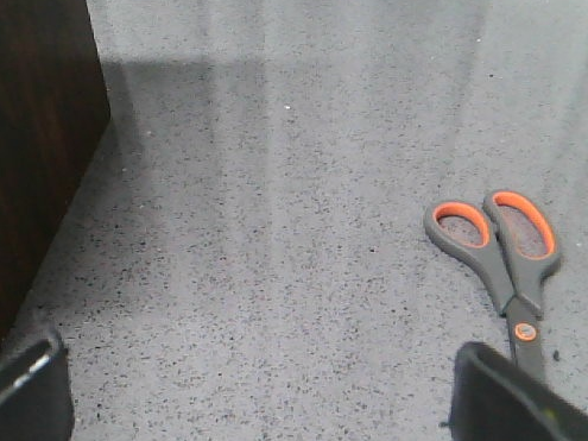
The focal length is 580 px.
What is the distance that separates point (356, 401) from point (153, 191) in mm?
209

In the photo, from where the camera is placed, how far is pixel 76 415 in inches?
11.12

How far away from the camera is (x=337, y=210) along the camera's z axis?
0.40 m

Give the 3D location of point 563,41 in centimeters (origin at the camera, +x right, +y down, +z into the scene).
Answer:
(26.3, -17.5, 58.6)

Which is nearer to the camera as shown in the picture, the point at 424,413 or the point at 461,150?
the point at 424,413

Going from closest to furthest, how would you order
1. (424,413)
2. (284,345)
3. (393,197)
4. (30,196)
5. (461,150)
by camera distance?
1. (424,413)
2. (284,345)
3. (30,196)
4. (393,197)
5. (461,150)

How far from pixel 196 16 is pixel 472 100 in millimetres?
314

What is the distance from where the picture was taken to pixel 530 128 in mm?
472

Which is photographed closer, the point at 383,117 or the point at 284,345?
the point at 284,345

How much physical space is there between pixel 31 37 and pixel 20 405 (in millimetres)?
299

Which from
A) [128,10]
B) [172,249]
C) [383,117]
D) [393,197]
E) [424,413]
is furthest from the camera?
[128,10]

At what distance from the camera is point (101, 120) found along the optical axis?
0.47m

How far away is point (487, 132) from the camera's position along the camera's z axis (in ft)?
1.54

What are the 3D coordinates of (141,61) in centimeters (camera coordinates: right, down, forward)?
(-14.7, -15.4, 55.8)

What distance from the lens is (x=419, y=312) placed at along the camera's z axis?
33.3cm

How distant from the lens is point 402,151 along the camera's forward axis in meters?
0.45

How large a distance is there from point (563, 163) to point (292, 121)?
0.21 m

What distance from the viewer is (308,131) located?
1.541 ft

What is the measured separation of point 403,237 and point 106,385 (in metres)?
0.20

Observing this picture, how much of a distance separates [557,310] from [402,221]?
0.11 meters

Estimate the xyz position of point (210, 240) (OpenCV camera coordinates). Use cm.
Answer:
(-5.4, 1.3, 37.5)

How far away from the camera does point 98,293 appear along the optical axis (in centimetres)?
34.0

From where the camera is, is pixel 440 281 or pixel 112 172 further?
pixel 112 172
